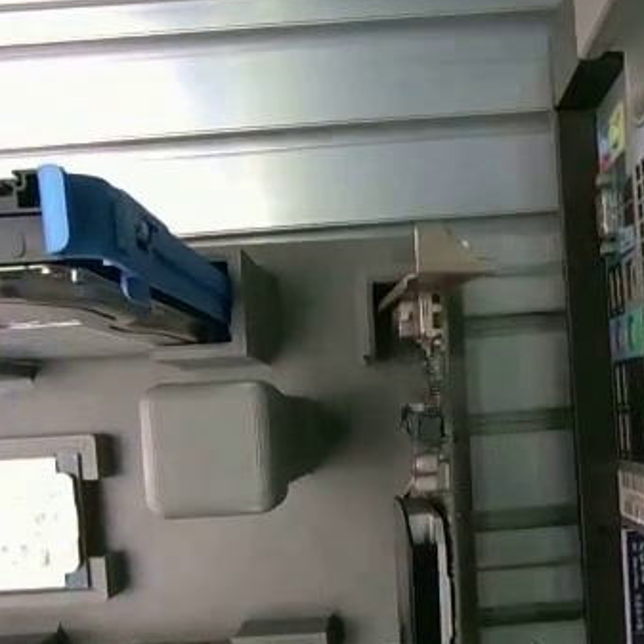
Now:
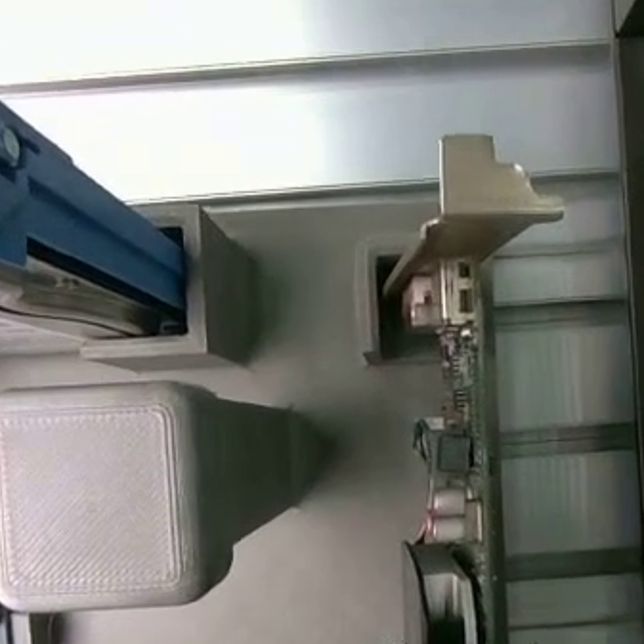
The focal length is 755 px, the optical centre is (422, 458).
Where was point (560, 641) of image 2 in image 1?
[520, 581]
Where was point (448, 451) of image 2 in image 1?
[425, 427]
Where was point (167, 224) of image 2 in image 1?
[216, 259]
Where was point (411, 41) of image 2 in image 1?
[398, 108]
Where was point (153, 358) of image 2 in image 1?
[205, 359]
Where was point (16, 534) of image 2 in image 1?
[165, 469]
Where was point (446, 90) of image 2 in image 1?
[425, 147]
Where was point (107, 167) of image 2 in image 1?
[159, 207]
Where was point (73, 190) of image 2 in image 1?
[170, 250]
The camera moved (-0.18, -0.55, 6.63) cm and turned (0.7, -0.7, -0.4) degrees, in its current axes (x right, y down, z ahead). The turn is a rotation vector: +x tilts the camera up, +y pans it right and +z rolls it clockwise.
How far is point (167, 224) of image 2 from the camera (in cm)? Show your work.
Same point in image 1: (216, 259)
Lens distortion: small
Without the rotation = (216, 259) rotated by (-0.7, 0.7, 0.4) degrees = (228, 268)
Shift in x = 228 − 167 = 61 px
Pixels from centre = 228 − 422 = -194 px
Depth = (focal length × move right − pixels from centre × move ahead) / shift = (755 × (-0.18) − (-194) × 6.63) / 61 = (-135.9 − (-1286.22)) / 61 = 1150.32 / 61 = 18.9 cm
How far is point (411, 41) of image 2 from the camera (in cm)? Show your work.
Same point in image 1: (398, 108)
Lens distortion: small
Without the rotation = (398, 108) rotated by (-0.7, 0.7, 0.4) degrees = (410, 119)
Shift in y = 119 − 41 = 78 px
Pixels from centre = 119 − 458 = -339 px
Depth = (focal length × move down − pixels from centre × move ahead) / shift = (755 × (-0.55) − (-339) × 6.63) / 78 = (-415.25 − (-2247.57)) / 78 = 1832.32 / 78 = 23.5 cm
